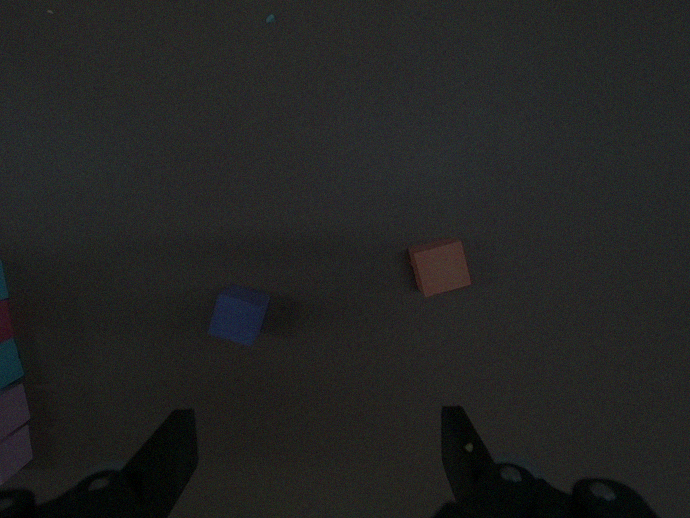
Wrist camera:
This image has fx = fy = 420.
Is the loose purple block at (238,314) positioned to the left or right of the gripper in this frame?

left

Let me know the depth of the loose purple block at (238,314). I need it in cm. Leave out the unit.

54.8

